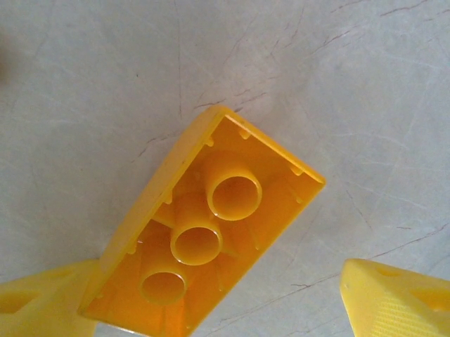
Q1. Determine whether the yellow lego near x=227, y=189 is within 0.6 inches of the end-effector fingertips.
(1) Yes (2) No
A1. 2

